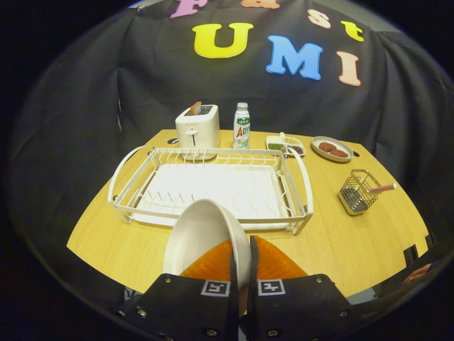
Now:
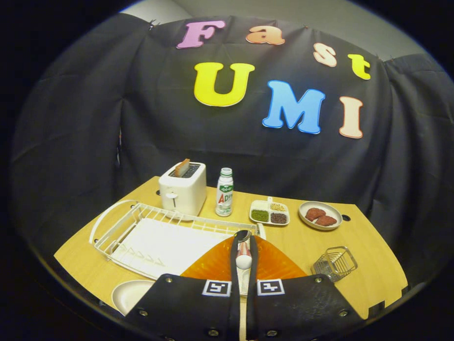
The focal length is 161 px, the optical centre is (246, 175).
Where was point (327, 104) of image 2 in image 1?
[325, 56]
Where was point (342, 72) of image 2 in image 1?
[336, 33]
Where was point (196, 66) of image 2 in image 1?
[194, 28]
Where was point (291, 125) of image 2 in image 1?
[293, 71]
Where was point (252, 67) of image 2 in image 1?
[251, 25]
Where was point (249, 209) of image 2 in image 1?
[265, 143]
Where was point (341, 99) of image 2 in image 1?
[338, 53]
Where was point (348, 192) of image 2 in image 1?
[353, 133]
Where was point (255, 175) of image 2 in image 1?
[264, 116]
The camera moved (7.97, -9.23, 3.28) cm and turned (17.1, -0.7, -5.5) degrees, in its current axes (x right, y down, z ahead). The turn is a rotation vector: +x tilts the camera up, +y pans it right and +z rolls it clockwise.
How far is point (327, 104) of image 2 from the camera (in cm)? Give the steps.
Match in image 1: (325, 56)
Lens distortion: too large to triangulate
Depth by eye ≈ 78.4 cm
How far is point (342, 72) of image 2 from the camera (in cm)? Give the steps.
Match in image 1: (336, 33)
Lens distortion: too large to triangulate
Depth by eye ≈ 70.7 cm
